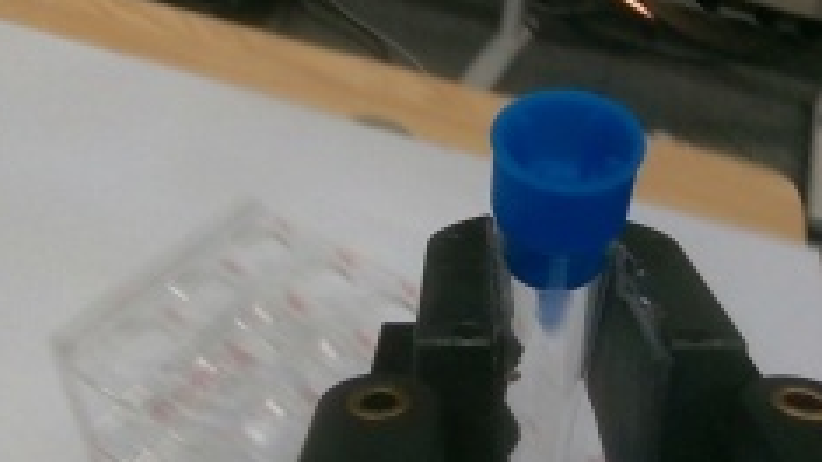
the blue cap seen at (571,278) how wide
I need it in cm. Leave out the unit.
1.3
